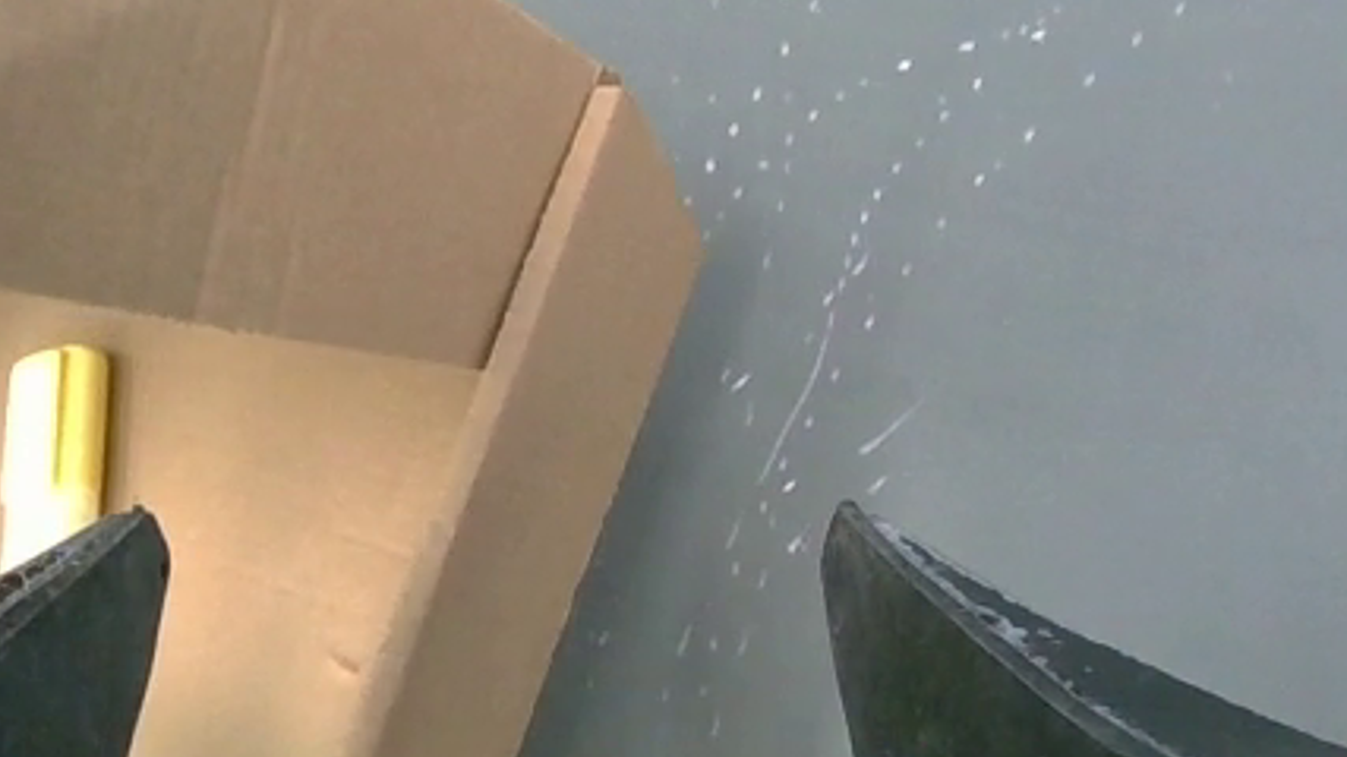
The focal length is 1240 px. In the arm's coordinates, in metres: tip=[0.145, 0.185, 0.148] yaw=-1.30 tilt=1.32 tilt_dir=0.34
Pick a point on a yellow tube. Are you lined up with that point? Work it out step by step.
Yellow tube: at (52, 443)
Going straight down, the gripper lands at: (667, 723)
Offset right in the picture: about -0.144 m
Offset up in the picture: about 0.068 m
Picture right, in the arm's axes = (cos(yaw), sin(yaw)) = (cos(-1.30), sin(-1.30)) = (0.267, -0.964)
Picture up, in the arm's axes = (-sin(yaw), cos(yaw)) = (0.964, 0.267)
Move = offset right * picture right + offset up * picture up = -0.144 * (0.267, -0.964) + 0.068 * (0.964, 0.267) = (0.027, 0.157) m
Target = tip + move = (0.145, 0.185) + (0.027, 0.157) = (0.172, 0.342) m
Length of the move = sqrt(0.027^2 + 0.157^2) = 0.159 m
Lined up (within 0.02 m)? 0.159 >= 0.02, so no
